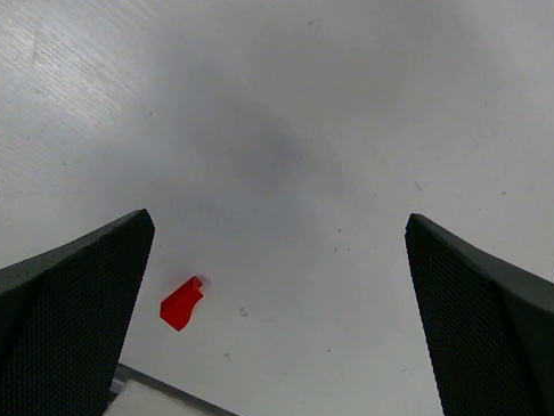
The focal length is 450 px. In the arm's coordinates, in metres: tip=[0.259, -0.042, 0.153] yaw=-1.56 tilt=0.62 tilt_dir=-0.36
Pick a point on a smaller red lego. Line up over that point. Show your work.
Smaller red lego: pixel (176, 308)
Going straight down, the gripper lands at: (231, 126)
Offset right in the picture ≈ -0.043 m
Offset up in the picture ≈ -0.123 m
Picture right, in the arm's axes = (cos(yaw), sin(yaw)) = (cos(-1.56), sin(-1.56)) = (0.011, -1.000)
Picture up, in the arm's axes = (-sin(yaw), cos(yaw)) = (1.000, 0.011)
Move = offset right × picture right + offset up × picture up = -0.043 × (0.011, -1.000) + (-0.123) × (1.000, 0.011) = (-0.123, 0.042) m
New position = tip + move = (0.259, -0.042) + (-0.123, 0.042) = (0.136, 0.000) m
Distance to move = √((-0.123)² + 0.042²) = 0.130 m
Lined up before the move (within 0.02 m)? 0.130 ≥ 0.02, so no
